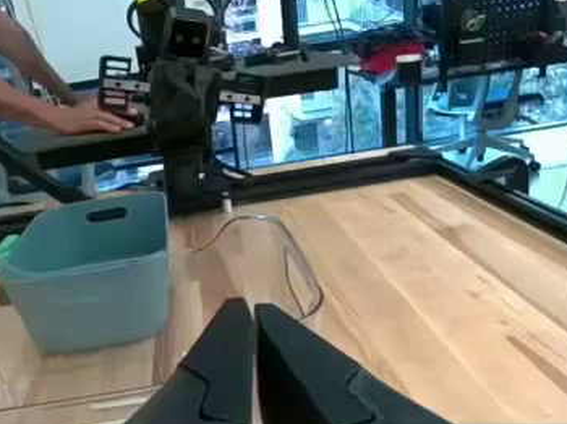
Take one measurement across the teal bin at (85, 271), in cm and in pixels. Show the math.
Real size ≈ 13.5 cm
Edge pixels: (4, 288), (169, 264)
Size in the image = √((169 - 4)² + (288 - 264)²) = 167 px
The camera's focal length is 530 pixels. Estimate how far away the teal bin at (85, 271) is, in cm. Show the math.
Depth = focal length × real size / size in the image = 530 × 13.5 / 167 = 42.8 cm
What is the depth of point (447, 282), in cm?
47.7
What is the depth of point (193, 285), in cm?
54.4
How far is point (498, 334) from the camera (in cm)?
39.4
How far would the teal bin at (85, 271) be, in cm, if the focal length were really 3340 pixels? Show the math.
Depth = focal length × real size / size in the image = 3340 × 13.5 / 167 = 270.0 cm
